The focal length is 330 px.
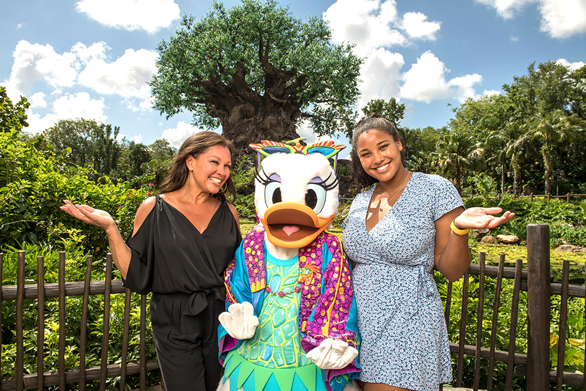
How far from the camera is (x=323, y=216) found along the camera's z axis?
5.44 feet

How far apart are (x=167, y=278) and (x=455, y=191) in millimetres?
1505

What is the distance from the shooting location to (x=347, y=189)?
19.0 meters

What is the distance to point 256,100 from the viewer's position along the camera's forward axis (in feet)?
60.2

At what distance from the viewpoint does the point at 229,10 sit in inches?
607

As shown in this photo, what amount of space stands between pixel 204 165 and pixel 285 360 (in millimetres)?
1084

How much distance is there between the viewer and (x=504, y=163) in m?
28.5

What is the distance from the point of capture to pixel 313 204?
166 cm

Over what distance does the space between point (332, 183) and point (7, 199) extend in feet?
10.5

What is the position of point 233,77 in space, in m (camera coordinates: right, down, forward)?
(-3.04, -6.01, 16.97)

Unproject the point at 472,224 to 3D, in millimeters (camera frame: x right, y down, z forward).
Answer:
(732, 119, 1354)

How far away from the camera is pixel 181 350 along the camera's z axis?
167 cm

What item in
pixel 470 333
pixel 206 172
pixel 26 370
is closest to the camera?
pixel 206 172

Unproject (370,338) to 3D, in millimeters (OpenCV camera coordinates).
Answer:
(350, 645, 1498)

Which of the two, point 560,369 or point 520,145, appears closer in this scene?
point 560,369

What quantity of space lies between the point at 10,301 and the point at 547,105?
37.2m

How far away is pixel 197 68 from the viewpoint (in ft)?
48.6

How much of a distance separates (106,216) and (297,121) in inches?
756

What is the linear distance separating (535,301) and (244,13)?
15.9 m

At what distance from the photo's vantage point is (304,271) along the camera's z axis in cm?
159

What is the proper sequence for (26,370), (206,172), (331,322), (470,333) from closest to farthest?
(331,322) → (206,172) → (26,370) → (470,333)

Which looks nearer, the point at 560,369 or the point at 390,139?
the point at 390,139

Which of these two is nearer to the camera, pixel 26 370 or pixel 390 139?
pixel 390 139
